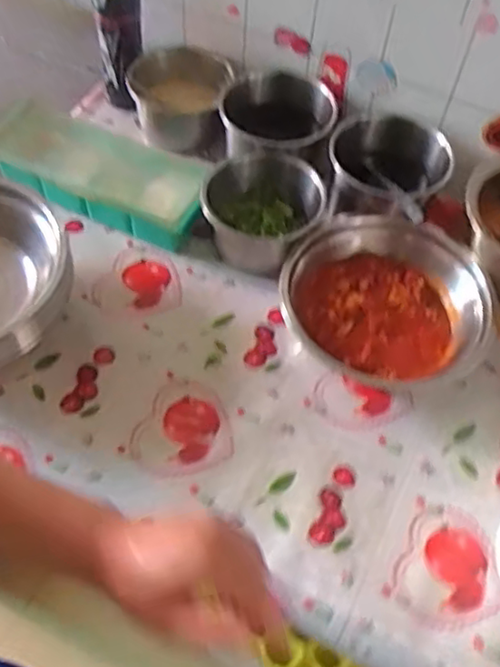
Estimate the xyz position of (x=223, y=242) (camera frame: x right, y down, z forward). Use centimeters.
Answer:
(-3.3, -11.3, 81.6)

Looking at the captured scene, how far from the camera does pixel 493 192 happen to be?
0.838m

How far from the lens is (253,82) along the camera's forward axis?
927mm

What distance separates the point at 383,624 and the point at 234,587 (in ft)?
0.950

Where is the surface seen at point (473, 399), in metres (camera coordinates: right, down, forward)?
(0.257, 0.075, 0.775)

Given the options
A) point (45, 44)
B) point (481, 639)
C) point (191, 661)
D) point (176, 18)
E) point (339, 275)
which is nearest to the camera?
point (481, 639)

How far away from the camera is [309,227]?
801 millimetres

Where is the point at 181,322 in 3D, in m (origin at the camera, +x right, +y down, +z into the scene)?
(-0.083, -0.014, 0.803)

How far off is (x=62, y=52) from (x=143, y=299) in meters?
0.521

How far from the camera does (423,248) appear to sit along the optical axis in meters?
0.805

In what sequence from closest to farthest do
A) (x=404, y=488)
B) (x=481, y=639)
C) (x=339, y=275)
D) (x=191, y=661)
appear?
(x=481, y=639)
(x=404, y=488)
(x=339, y=275)
(x=191, y=661)

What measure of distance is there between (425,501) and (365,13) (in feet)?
1.955

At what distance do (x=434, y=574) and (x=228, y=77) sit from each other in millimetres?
704

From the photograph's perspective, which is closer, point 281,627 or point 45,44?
point 281,627

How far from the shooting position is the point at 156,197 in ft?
2.745

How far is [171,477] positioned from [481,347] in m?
0.366

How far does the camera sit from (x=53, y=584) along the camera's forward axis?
1.318 meters

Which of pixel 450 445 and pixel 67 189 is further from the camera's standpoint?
pixel 67 189

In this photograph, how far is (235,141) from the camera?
0.887 metres

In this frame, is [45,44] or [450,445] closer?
[450,445]

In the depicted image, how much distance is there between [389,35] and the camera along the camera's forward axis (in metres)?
0.832

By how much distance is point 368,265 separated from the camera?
2.753ft

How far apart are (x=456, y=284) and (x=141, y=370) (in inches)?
14.72
